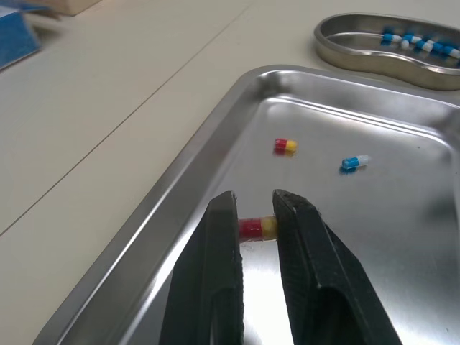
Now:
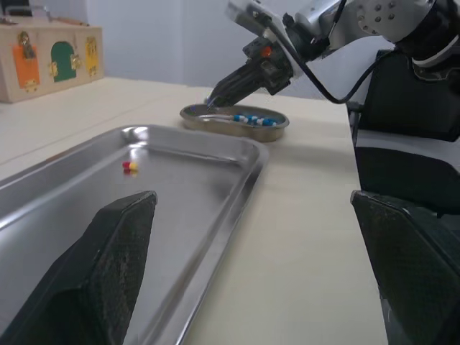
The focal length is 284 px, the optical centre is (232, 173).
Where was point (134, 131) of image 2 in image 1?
[274, 77]
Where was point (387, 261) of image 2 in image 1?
on the gripper
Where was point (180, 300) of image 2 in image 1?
out of view
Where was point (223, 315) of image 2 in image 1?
out of view
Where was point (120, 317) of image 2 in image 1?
on the gripper
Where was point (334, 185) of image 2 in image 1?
out of view
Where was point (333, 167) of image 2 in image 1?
out of view
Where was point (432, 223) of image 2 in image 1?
on the gripper
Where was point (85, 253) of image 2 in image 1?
on the gripper
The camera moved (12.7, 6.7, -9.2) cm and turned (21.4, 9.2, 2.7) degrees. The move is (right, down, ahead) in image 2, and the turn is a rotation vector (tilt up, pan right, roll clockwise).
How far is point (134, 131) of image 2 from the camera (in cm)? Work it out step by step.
In image 1: (274, 77)
Lens distortion: small
Without the rotation = (274, 77) rotated by (-21.4, -9.2, -2.7) degrees = (225, 186)
Parallax in x = 225 - 134 = 91 px
Pixels from centre = 225 - 232 = -7 px
Depth = (focal length · move right - pixels from centre · move ahead) / parallax = (284 · 12.7 - (-7) · (-9.2)) / 91 = (3606.8 - 64.4) / 91 = 3542.4 / 91 = 38.9 cm
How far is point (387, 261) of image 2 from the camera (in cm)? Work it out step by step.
In image 1: it moves with the camera, so can't triangulate
Depth by eye ≈ 8.1 cm
